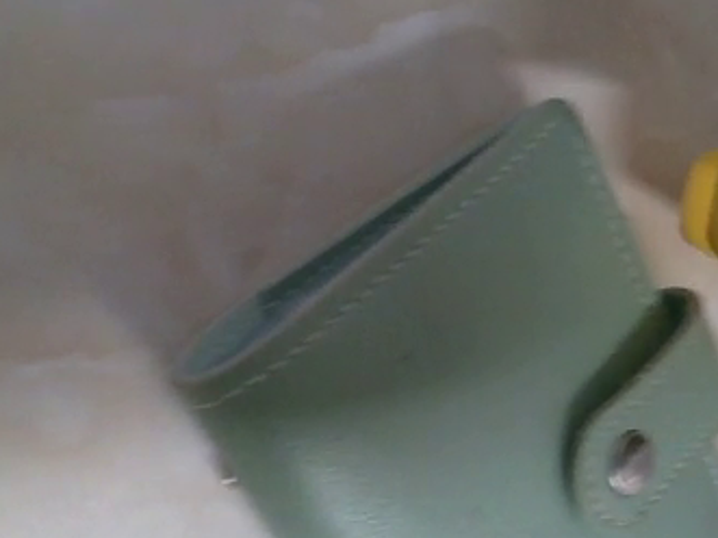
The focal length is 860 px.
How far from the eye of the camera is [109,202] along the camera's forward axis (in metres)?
0.112

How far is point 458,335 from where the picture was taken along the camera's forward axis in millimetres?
118

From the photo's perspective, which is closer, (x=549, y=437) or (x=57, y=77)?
(x=57, y=77)

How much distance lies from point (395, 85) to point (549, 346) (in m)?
0.046

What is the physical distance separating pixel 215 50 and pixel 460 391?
5.8 cm

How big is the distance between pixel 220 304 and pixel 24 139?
0.034 metres

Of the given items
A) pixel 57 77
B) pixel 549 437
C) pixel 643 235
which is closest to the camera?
pixel 57 77

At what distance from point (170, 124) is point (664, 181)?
9.7 centimetres

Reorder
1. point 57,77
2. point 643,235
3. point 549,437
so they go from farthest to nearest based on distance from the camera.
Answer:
point 643,235, point 549,437, point 57,77

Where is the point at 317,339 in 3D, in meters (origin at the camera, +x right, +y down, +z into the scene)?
(-0.005, 0.009, 0.107)

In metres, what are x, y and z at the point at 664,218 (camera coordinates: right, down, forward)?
(0.059, -0.010, 0.166)

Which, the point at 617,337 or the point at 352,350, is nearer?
the point at 352,350

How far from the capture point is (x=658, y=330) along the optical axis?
138mm

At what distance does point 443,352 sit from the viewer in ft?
0.383

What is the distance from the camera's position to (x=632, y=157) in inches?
6.31

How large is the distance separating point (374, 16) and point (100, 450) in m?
0.075

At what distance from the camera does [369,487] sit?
0.369 feet

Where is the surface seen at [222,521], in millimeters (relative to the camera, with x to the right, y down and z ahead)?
(-20, 37, 124)

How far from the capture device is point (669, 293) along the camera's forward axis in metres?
0.144

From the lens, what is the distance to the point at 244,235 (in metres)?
0.122

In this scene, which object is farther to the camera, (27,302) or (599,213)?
(599,213)

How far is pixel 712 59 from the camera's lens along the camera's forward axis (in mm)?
169

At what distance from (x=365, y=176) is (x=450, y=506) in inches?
1.98
